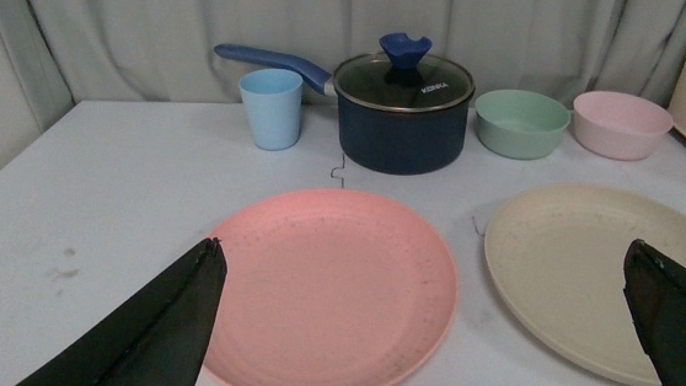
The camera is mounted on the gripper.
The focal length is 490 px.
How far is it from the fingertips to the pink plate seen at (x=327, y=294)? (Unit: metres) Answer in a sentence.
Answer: The gap from the gripper tips to the pink plate seen at (x=327, y=294) is around 0.338 metres.
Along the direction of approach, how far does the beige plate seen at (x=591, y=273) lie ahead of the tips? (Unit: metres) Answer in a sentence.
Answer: Ignoring sideways offset, the beige plate seen at (x=591, y=273) is ahead of the fingertips along the tool axis by 0.244 metres.
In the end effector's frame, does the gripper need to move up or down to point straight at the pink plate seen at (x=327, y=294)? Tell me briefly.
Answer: The gripper should go down.
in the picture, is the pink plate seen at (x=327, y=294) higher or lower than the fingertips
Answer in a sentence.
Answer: The pink plate seen at (x=327, y=294) is lower in the picture.
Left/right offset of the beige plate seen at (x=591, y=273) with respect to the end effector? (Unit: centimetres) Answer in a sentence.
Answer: The arm's lateral step to align the jaws with the beige plate seen at (x=591, y=273) is 19.2 centimetres to the right.
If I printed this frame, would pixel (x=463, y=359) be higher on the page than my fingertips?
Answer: No.
